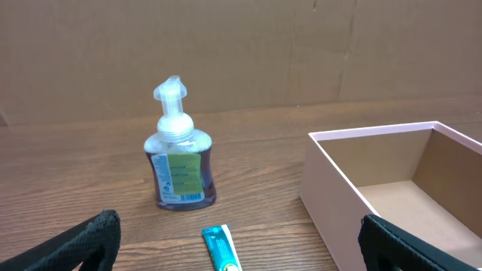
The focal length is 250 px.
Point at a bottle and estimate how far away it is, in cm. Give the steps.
Pixel: (178, 146)
Endpoints: (145, 151), (209, 136)
Apparent size = √((209 - 145)² + (151 - 136)²) = 66 px
True size ≈ 7.7 cm
Distance from the camera = focal length · true size / apparent size = 250 · 7.7 / 66 = 29.2 cm
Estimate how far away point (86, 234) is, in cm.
7.5
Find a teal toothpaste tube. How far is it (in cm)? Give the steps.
Pixel: (216, 234)
Endpoints: (210, 253), (234, 246)
Apparent size = √((234 - 210)² + (253 - 246)²) = 25 px
True size ≈ 2.7 cm
Distance from the camera = focal length · true size / apparent size = 250 · 2.7 / 25 = 27.0 cm
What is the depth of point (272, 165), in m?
0.42
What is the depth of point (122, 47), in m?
0.52
